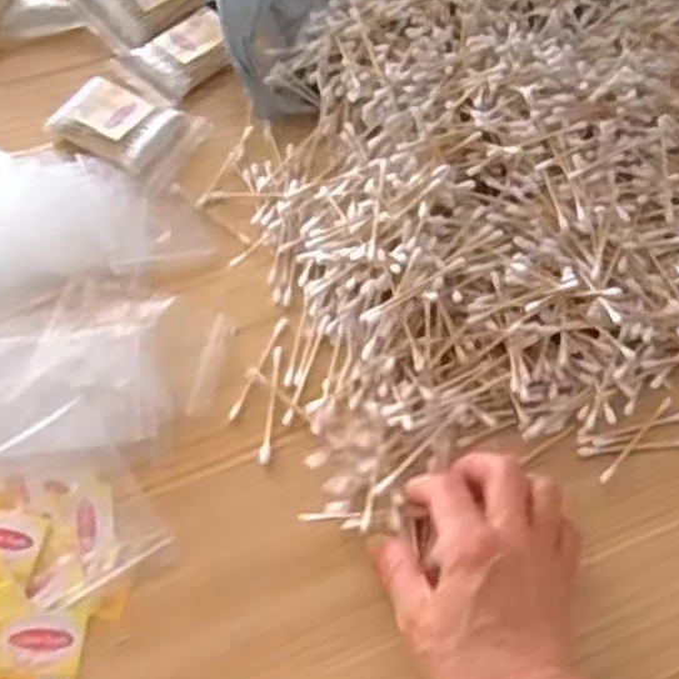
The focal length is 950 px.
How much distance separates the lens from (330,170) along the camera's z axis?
24.28 inches

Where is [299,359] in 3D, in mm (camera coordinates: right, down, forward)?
(-22, 10, 550)

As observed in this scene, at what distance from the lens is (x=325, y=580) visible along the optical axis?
1.641ft

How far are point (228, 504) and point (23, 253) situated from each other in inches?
7.36

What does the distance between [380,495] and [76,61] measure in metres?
0.388

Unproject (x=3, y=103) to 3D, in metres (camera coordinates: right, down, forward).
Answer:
(-0.230, -0.162, 0.651)

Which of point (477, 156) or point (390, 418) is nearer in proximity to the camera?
point (390, 418)

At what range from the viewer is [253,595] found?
0.503 m

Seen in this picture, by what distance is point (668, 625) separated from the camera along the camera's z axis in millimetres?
498

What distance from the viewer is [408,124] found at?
578 mm

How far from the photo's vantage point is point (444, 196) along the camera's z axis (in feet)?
1.826

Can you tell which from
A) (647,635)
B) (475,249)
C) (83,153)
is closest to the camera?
(647,635)

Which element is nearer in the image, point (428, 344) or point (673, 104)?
point (428, 344)

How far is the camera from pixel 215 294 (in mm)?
584

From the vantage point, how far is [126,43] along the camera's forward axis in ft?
2.145

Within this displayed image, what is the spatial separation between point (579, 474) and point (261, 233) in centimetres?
23.4

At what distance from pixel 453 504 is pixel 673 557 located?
0.441 ft

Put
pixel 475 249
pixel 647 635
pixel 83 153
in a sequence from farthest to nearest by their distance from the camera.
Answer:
pixel 83 153 > pixel 475 249 > pixel 647 635

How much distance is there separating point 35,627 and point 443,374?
0.774 ft

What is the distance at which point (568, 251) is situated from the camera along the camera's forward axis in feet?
1.790

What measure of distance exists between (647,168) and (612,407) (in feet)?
0.513

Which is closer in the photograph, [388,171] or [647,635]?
[647,635]

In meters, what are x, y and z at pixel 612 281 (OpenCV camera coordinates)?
(0.158, -0.033, 0.540)
